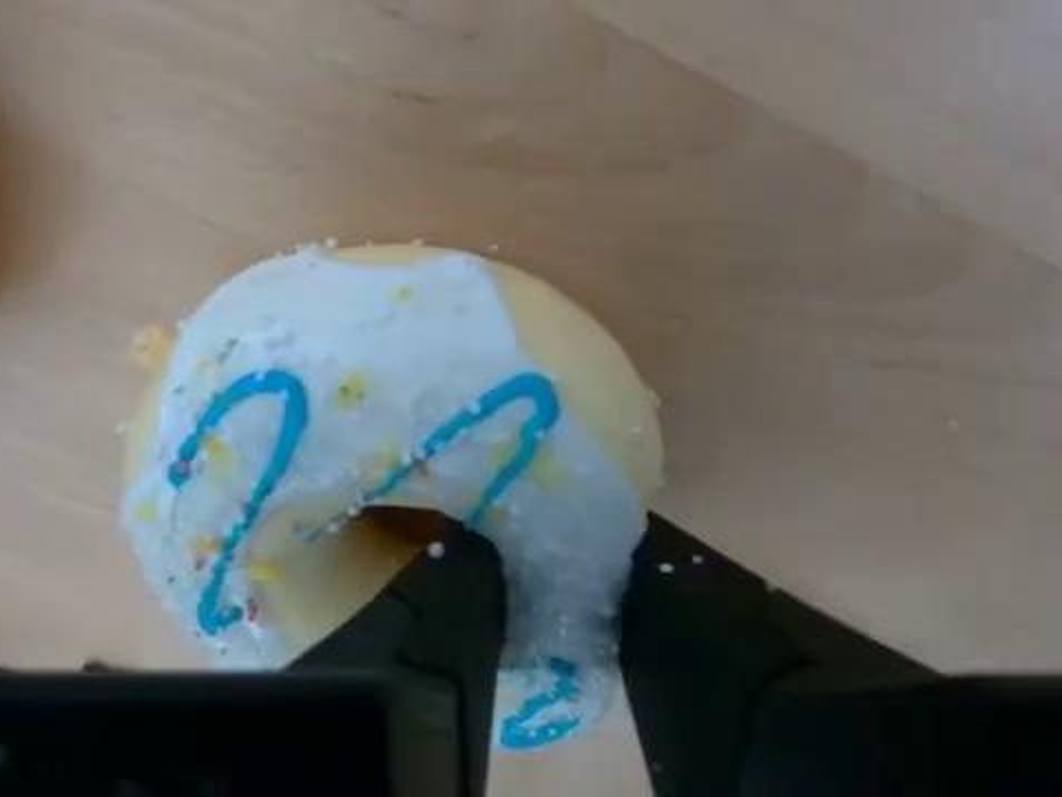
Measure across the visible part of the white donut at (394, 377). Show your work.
Real span ≈ 6.8 cm
Edges: (145, 401), (636, 544)
Apparent span = √((636 − 145)² + (544 − 401)²) = 511 px
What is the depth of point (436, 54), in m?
0.089
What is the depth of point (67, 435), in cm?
13.8
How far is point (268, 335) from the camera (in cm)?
8.9
